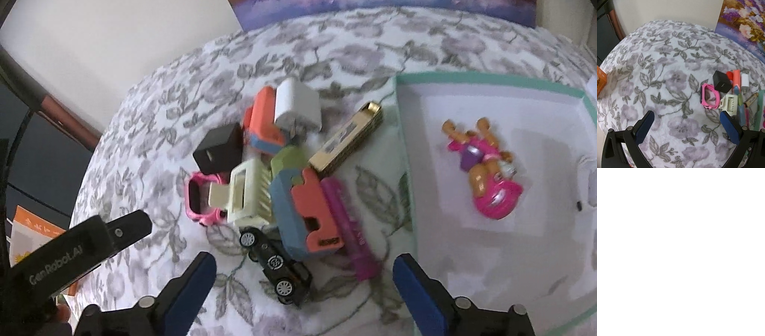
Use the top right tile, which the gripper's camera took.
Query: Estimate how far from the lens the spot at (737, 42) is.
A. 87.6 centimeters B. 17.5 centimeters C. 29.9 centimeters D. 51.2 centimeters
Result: C
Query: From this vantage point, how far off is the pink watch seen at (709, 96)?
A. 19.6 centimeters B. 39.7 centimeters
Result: A
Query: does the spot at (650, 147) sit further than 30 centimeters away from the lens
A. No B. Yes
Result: A
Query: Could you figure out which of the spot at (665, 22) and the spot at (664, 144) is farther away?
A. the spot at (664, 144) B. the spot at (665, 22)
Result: B
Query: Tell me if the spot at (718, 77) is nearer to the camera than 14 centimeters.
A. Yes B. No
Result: B
